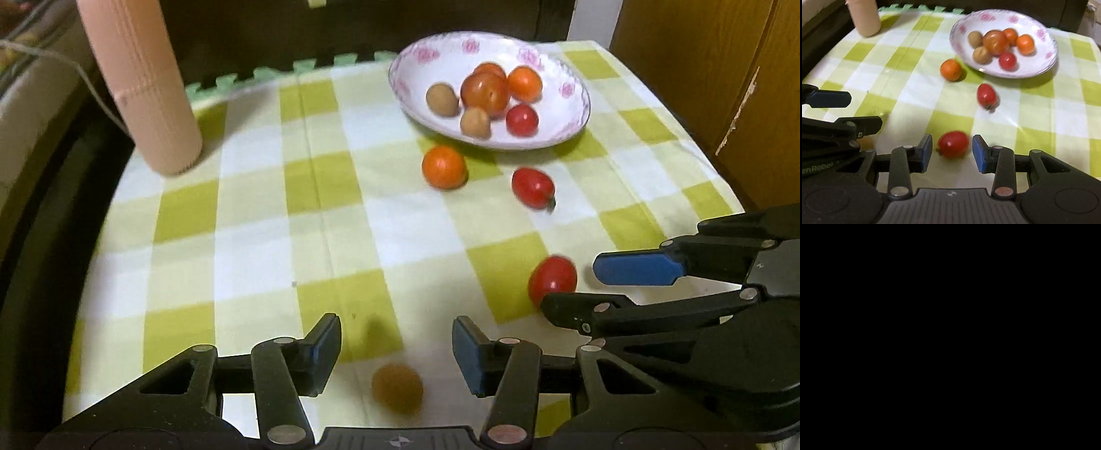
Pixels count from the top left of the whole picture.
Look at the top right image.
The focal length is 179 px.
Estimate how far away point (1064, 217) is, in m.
0.04
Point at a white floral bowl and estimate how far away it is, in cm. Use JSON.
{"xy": [1045, 65], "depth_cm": 23.5}
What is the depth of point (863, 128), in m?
0.14
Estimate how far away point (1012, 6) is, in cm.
33.7
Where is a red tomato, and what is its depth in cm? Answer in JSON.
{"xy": [986, 94], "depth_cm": 22.2}
